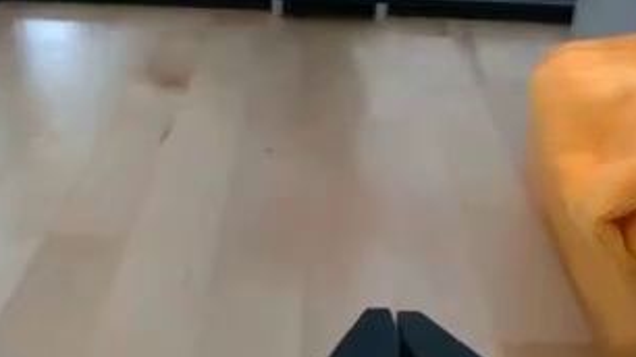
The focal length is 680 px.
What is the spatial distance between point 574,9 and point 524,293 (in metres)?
0.457

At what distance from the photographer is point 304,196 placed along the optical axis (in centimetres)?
40.3

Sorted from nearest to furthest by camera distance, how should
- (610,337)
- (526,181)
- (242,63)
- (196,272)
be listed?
(610,337)
(196,272)
(526,181)
(242,63)

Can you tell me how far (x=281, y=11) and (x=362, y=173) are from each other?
1.027 feet

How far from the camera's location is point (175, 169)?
1.391 feet

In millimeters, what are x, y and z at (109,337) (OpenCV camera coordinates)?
(-93, 71, 295)

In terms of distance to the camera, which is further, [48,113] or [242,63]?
[242,63]

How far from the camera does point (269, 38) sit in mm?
630

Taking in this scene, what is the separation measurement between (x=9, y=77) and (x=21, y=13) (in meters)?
0.153

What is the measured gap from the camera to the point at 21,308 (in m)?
0.308

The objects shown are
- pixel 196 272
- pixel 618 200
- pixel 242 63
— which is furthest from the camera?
pixel 242 63

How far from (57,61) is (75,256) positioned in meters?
0.269

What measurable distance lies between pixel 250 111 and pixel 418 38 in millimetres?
226

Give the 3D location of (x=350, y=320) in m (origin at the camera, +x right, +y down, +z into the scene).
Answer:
(0.015, 0.067, 0.312)

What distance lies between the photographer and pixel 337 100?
20.57 inches

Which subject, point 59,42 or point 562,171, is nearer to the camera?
point 562,171

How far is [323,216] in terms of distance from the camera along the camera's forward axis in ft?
1.268

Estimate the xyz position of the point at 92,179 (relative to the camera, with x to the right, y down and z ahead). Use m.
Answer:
(-0.135, 0.001, 0.407)

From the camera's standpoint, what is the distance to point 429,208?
39.9 cm

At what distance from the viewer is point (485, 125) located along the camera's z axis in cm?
50.1

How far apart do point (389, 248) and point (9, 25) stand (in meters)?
0.444

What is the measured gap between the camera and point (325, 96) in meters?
0.529

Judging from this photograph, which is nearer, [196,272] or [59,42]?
[196,272]
